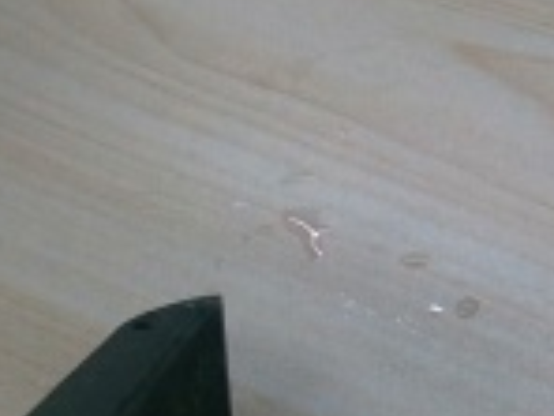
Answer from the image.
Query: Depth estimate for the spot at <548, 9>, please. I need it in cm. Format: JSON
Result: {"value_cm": 14}
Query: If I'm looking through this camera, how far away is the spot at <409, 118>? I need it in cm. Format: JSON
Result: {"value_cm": 13}
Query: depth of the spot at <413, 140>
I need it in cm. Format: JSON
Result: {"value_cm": 13}
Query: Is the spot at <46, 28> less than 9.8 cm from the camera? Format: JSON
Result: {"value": false}
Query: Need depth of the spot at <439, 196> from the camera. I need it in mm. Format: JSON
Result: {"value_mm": 124}
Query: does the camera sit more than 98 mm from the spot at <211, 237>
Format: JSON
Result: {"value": true}
